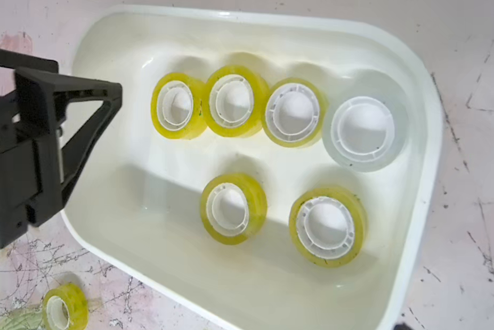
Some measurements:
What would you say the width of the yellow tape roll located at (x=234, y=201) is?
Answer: roughly 51 mm
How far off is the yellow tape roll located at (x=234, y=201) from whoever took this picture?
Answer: roughly 274 mm
